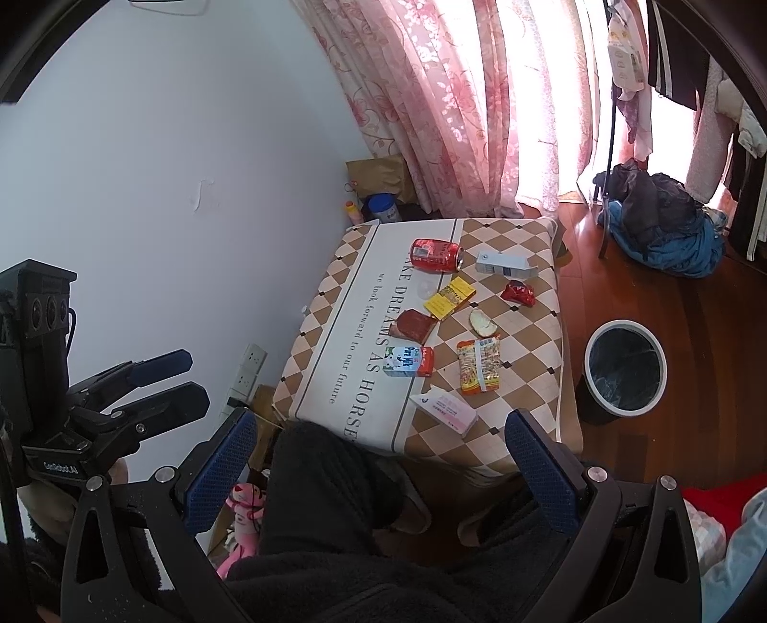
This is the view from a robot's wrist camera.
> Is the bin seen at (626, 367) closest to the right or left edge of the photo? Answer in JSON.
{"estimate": "right"}
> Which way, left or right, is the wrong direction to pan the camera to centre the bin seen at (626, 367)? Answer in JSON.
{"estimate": "left"}
